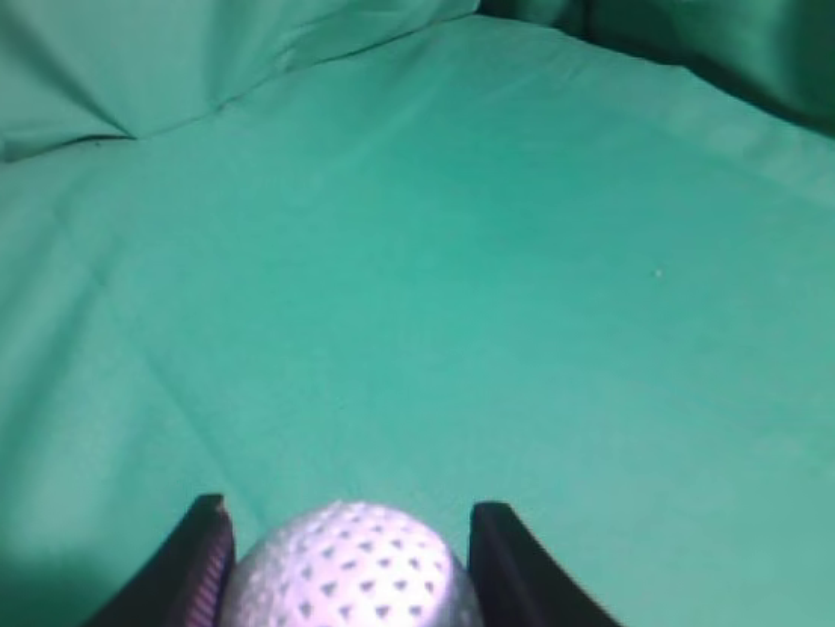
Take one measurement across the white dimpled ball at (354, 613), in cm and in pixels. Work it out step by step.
True size: about 3.4 cm
Edges: (224, 613), (480, 613)
Size in the image = 480 - 224 = 256 px
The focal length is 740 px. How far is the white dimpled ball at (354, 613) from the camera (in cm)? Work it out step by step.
Depth = focal length * true size / size in the image = 740 * 3.4 / 256 = 9.8 cm
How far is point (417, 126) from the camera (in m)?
0.41
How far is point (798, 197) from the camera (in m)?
0.35
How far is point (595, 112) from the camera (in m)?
0.41
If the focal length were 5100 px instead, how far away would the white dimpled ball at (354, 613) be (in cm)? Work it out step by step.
Depth = focal length * true size / size in the image = 5100 * 3.4 / 256 = 67.7 cm
